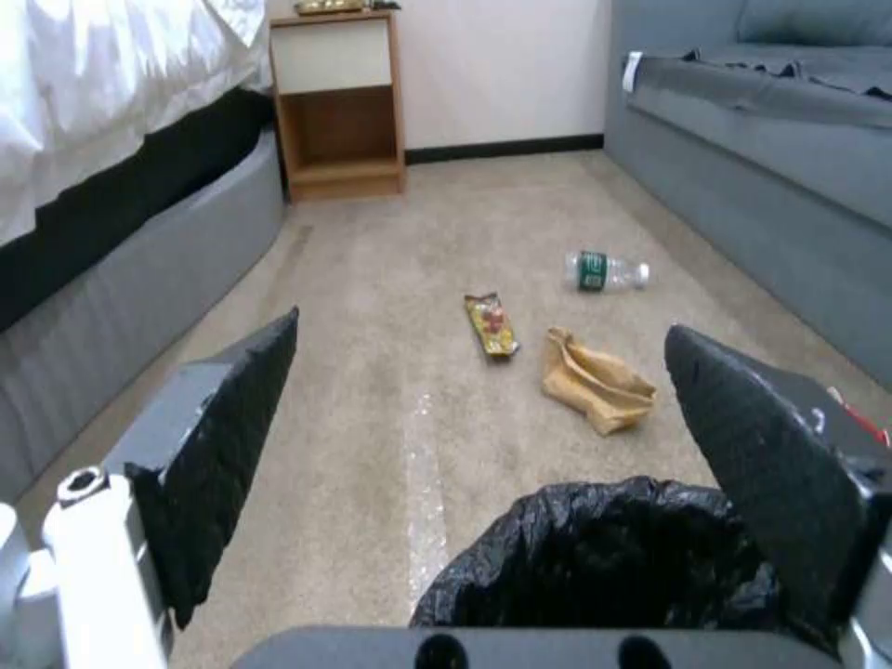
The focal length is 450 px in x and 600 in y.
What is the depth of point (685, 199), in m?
1.221
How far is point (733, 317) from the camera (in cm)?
88.2
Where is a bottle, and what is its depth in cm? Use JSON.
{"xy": [596, 272], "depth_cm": 96.0}
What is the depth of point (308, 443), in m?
0.684
